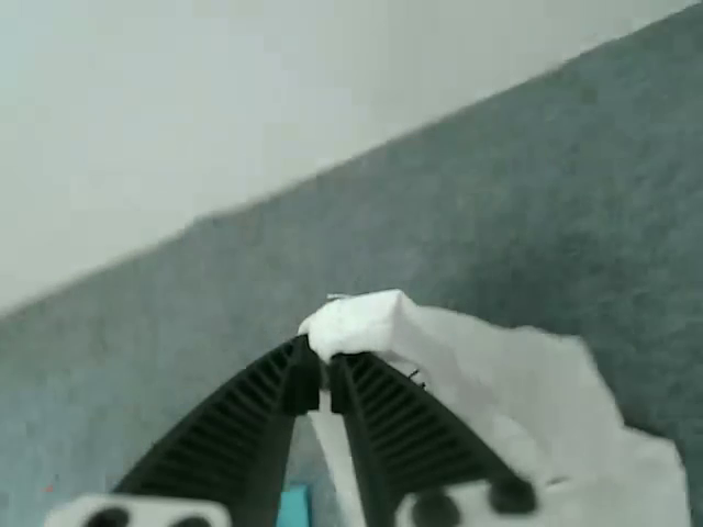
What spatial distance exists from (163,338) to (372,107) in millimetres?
293

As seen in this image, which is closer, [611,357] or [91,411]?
[611,357]

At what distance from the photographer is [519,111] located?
0.479m

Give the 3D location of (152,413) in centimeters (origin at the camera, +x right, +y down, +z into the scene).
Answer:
(-17.1, 12.9, 43.2)

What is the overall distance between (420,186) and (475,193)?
5.2 centimetres

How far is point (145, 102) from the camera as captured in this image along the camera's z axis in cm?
39.0

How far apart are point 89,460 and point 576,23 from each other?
0.576 metres

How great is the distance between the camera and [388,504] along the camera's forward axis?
0.260 ft

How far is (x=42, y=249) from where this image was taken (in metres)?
0.479

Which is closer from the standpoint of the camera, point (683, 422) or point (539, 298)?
point (683, 422)

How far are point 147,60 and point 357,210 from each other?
21.6cm

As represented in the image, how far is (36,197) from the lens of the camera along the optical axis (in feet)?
1.407

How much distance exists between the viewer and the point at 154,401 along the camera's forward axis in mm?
438

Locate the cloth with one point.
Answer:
(358, 324)

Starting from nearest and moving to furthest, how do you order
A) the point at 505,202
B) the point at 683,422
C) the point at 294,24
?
the point at 683,422 < the point at 294,24 < the point at 505,202

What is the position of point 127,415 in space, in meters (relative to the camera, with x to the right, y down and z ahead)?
(-0.195, 0.133, 0.438)

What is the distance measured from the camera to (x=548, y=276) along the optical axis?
15.46 inches

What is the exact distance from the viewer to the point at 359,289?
17.16 inches
